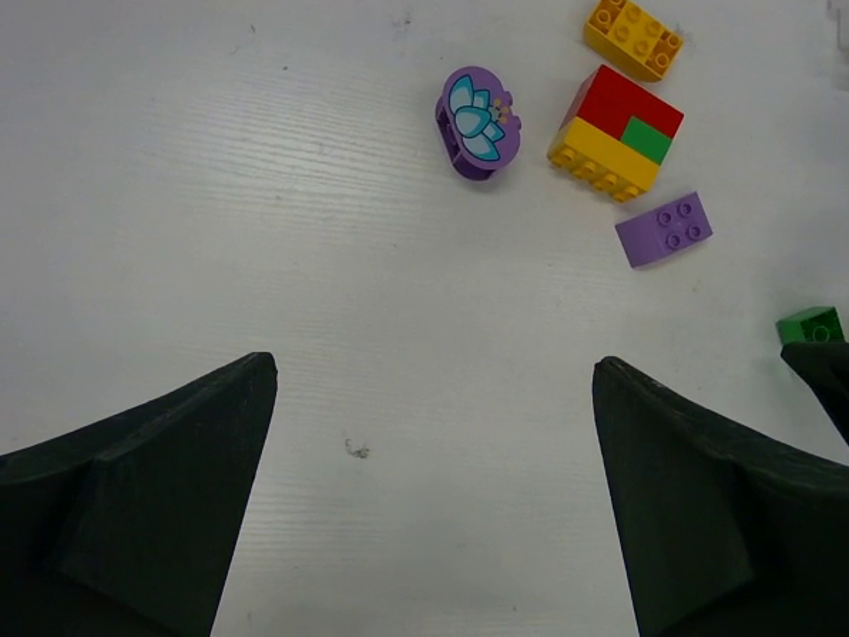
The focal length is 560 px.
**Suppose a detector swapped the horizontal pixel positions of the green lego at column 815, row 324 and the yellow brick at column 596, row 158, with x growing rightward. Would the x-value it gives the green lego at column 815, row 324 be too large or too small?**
Too small.

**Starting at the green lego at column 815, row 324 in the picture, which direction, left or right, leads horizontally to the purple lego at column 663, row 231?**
Left.

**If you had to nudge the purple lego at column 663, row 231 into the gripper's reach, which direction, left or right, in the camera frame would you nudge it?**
Left.

